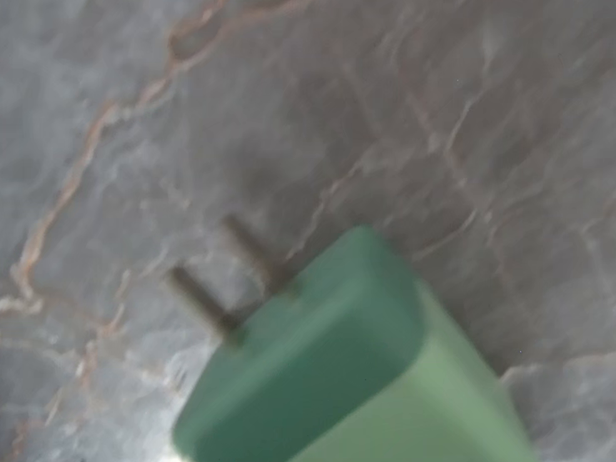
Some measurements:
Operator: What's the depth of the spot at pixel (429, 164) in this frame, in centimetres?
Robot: 7.3
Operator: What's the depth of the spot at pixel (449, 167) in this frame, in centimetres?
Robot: 7.2
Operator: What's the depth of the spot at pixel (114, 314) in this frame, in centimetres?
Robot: 9.2
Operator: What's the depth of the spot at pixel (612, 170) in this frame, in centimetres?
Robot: 6.8
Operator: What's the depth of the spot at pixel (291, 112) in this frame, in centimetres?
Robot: 7.5
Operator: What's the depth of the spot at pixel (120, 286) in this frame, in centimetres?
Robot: 9.0
